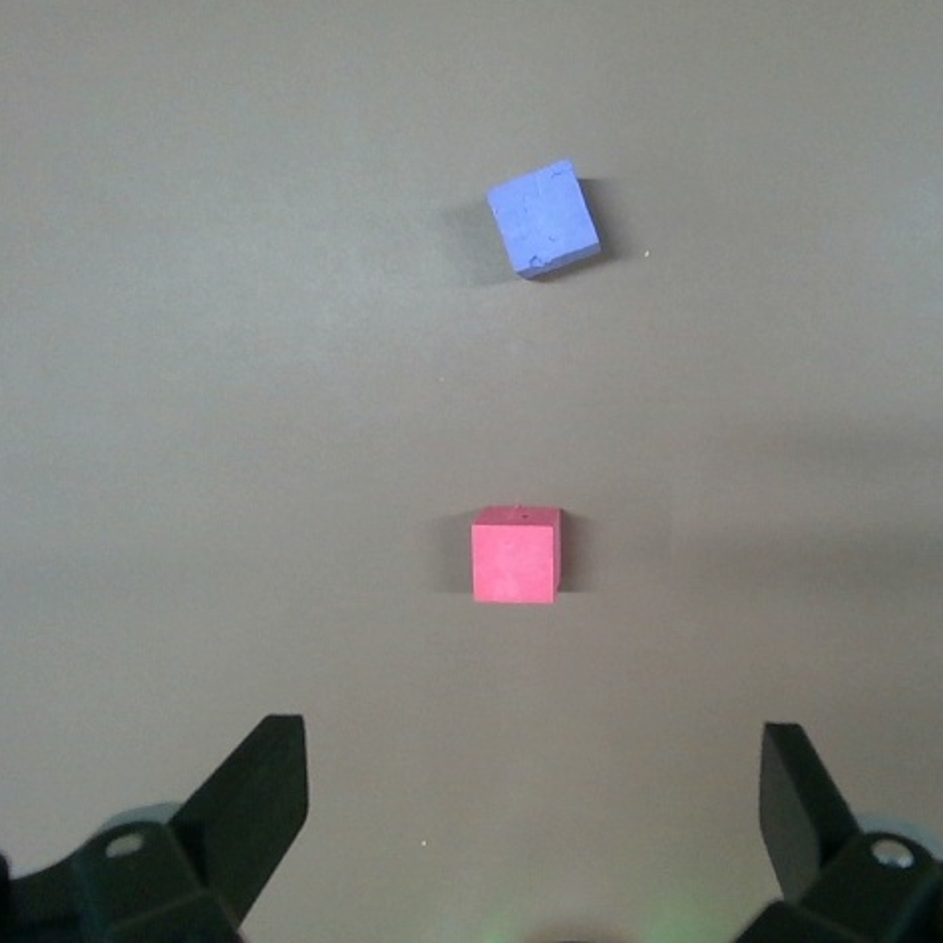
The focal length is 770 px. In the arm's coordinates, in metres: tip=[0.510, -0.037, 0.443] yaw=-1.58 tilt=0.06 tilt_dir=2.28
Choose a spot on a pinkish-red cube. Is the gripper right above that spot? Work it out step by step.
Pinkish-red cube: at (514, 554)
Going straight down, the gripper lands at: (597, 479)
Error right in the picture ≈ -0.061 m
Error up in the picture ≈ -0.046 m
Picture right, in the arm's axes = (cos(yaw), sin(yaw)) = (cos(-1.58), sin(-1.58)) = (-0.009, -1.000)
Picture up, in the arm's axes = (-sin(yaw), cos(yaw)) = (1.000, -0.009)
Move = error right · picture right + error up · picture up = -0.061 · (-0.009, -1.000) + (-0.046) · (1.000, -0.009) = (-0.045, 0.061) m
New position = tip + move = (0.510, -0.037) + (-0.045, 0.061) = (0.465, 0.024) m
Length of the move = √((-0.045)² + 0.061²) = 0.076 m
Lined up (within 0.02 m)? 0.076 ≥ 0.02, so no
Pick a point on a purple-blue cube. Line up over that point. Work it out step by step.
Purple-blue cube: at (544, 217)
Going straight down, the gripper lands at: (597, 479)
Error right in the picture ≈ -0.031 m
Error up in the picture ≈ 0.188 m
Picture right, in the arm's axes = (cos(yaw), sin(yaw)) = (cos(-1.58), sin(-1.58)) = (-0.009, -1.000)
Picture up, in the arm's axes = (-sin(yaw), cos(yaw)) = (1.000, -0.009)
Move = error right · picture right + error up · picture up = -0.031 · (-0.009, -1.000) + 0.188 · (1.000, -0.009) = (0.188, 0.029) m
New position = tip + move = (0.510, -0.037) + (0.188, 0.029) = (0.698, -0.008) m
Length of the move = √(0.188² + 0.029²) = 0.190 m
Lined up to begin with (within 0.02 m)? 0.190 ≥ 0.02, so no
